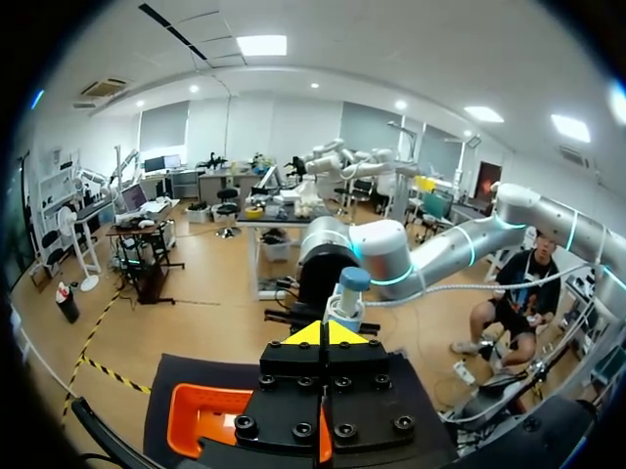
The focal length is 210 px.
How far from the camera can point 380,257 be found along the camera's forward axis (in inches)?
13.95

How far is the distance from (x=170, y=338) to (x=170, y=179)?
4.123m

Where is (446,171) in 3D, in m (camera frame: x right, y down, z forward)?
(3.835, -2.273, 5.346)

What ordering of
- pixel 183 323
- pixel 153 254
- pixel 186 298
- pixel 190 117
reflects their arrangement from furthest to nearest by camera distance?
1. pixel 190 117
2. pixel 153 254
3. pixel 186 298
4. pixel 183 323

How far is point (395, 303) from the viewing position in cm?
38.8

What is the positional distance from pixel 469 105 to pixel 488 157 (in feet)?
11.691

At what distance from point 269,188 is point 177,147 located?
3.840m

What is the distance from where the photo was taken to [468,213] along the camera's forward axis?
283.1cm

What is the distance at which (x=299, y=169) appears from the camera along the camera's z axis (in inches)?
56.27

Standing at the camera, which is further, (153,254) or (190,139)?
(190,139)

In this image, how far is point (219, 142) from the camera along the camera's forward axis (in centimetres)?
390.5

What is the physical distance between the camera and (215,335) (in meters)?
1.287

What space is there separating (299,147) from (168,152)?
3.342 metres

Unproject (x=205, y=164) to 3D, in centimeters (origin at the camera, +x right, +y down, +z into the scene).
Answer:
(-216.7, -148.3, 320.4)

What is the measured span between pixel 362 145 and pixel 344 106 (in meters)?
1.065

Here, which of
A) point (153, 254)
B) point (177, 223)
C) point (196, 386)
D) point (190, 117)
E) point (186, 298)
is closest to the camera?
point (196, 386)

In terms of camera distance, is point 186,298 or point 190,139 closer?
point 186,298

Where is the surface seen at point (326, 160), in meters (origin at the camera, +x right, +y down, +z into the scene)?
(0.022, -0.550, 1.284)

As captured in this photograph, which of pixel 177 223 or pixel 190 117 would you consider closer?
pixel 177 223

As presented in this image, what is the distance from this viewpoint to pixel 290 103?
3852mm

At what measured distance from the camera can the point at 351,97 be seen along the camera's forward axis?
143.36 inches

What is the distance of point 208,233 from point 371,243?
115.96 inches

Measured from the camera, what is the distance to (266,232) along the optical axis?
236.2cm
